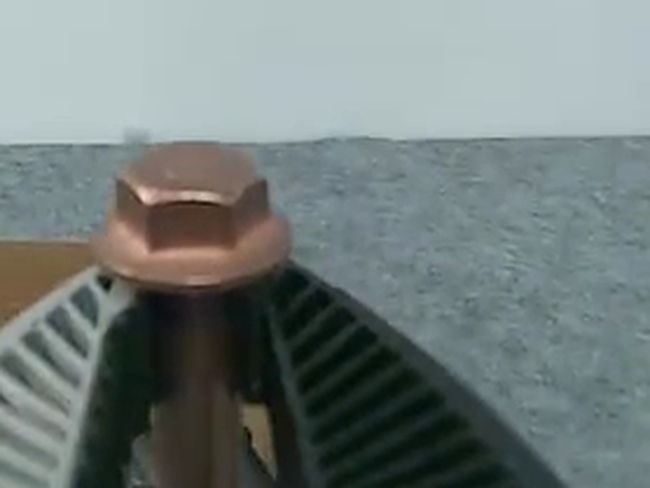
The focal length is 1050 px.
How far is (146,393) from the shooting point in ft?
0.372

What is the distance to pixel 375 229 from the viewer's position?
464 millimetres

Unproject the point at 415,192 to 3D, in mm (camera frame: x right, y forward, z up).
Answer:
(43, 506, 25)

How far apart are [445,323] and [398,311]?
19mm

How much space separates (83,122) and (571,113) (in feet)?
0.941

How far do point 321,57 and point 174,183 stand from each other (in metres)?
0.405

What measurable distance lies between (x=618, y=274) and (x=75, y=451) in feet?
1.366

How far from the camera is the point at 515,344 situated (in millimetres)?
409

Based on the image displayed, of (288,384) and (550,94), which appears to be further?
(550,94)

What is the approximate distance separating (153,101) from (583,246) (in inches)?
8.28

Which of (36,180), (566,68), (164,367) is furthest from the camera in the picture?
(566,68)

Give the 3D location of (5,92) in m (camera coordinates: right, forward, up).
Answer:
(-0.135, 0.439, 0.064)

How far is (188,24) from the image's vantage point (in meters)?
0.461

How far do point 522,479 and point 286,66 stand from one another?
1.390 feet

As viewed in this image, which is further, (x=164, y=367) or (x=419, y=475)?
(x=164, y=367)

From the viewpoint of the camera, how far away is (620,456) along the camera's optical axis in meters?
0.363

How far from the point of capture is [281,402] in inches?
4.10

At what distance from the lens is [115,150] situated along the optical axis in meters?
0.473

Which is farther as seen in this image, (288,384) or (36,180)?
(36,180)

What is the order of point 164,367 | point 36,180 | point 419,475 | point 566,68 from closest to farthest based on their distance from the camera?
1. point 419,475
2. point 164,367
3. point 36,180
4. point 566,68

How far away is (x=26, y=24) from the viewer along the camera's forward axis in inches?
16.79

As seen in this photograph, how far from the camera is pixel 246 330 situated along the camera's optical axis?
0.115 metres

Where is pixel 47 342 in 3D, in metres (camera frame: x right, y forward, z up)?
(-0.027, 0.104, -0.010)
